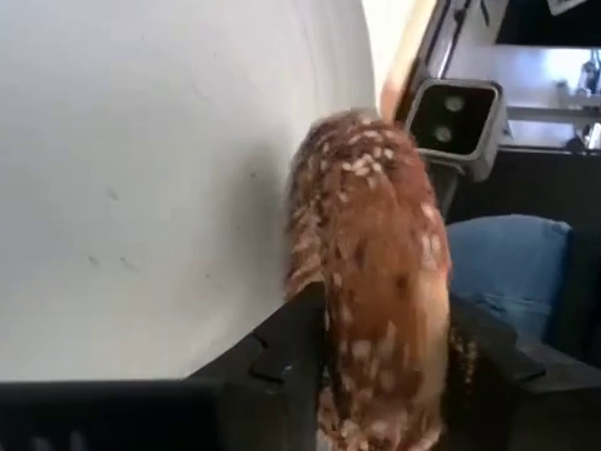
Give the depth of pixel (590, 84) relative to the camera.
Approximately 263.8 centimetres.
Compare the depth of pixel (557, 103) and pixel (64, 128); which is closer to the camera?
I'd say pixel (64, 128).
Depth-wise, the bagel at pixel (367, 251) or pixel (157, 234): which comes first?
Pretty sure it's the bagel at pixel (367, 251).
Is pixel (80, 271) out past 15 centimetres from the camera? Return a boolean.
false
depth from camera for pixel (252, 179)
15.3 centimetres or so.
